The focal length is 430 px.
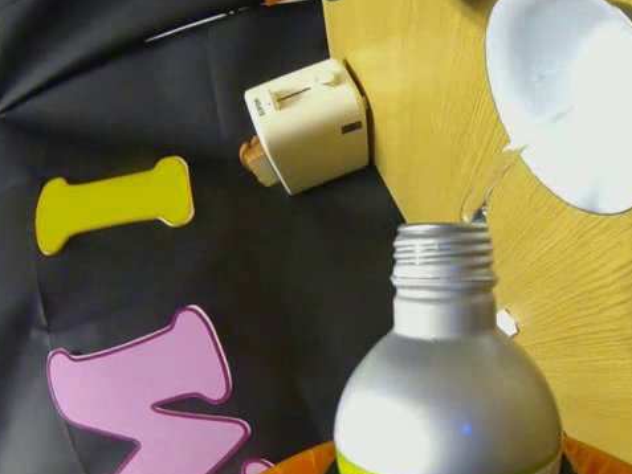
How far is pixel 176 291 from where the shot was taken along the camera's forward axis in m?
0.534

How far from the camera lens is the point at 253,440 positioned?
0.424m

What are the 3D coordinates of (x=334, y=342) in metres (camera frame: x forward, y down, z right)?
(0.491, 0.141, 0.018)

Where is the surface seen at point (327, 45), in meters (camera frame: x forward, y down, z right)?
(0.666, -0.370, -0.001)

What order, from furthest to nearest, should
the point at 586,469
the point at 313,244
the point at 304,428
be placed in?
1. the point at 313,244
2. the point at 304,428
3. the point at 586,469

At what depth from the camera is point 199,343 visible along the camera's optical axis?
0.489 meters

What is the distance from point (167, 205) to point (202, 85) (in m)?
0.222

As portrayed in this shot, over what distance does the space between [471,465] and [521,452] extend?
1.3 centimetres

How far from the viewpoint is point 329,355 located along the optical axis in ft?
1.582

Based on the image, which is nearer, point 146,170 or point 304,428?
point 304,428

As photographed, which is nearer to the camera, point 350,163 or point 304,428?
point 304,428

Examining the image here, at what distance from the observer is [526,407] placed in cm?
8.2

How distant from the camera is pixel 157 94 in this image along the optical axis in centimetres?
62.9

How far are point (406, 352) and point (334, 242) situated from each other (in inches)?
18.62

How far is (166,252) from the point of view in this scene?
1.875 ft

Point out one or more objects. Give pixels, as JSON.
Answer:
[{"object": "white open teacup", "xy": [583, 94]}]

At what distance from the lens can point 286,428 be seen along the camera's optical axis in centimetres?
43.4

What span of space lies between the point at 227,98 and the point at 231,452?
0.561 meters
